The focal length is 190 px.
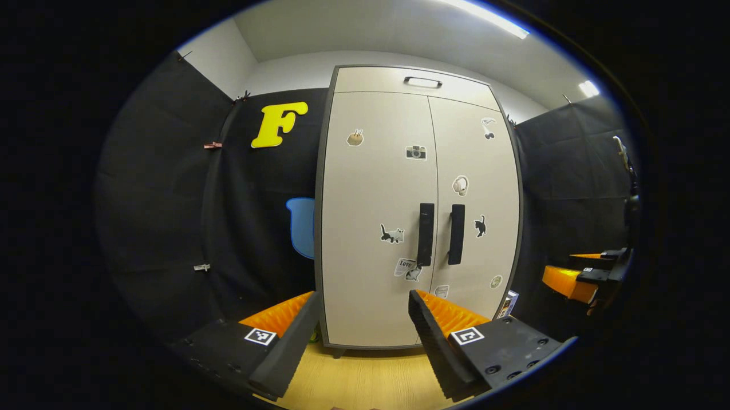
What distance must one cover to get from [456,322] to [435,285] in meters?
0.322

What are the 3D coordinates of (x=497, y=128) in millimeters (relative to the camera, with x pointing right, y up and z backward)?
(357, 235, -357)

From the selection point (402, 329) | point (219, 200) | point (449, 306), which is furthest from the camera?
point (219, 200)

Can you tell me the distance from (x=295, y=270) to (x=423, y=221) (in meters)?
0.678

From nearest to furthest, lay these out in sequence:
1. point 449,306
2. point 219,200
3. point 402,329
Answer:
point 449,306 < point 402,329 < point 219,200

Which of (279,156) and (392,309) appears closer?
(392,309)

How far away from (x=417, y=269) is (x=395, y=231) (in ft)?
0.360

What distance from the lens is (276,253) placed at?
29.24 inches

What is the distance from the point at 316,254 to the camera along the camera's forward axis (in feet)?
1.207

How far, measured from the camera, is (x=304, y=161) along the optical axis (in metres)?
0.761

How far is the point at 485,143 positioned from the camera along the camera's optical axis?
35.9 centimetres

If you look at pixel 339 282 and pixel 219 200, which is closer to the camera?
pixel 339 282

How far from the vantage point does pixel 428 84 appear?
0.381 metres

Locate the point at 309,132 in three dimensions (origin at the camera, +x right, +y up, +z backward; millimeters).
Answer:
(-259, 384, -770)

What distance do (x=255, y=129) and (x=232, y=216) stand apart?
1.651 feet

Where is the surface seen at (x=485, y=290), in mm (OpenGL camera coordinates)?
(303, -242, -339)

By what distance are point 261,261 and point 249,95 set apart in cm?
108.9

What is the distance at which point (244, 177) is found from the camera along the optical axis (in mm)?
718

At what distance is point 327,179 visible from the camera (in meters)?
0.372

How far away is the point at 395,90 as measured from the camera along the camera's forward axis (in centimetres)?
38.1

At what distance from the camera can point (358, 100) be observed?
1.256ft

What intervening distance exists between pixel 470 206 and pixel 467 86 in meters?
0.418

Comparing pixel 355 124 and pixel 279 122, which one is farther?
pixel 279 122
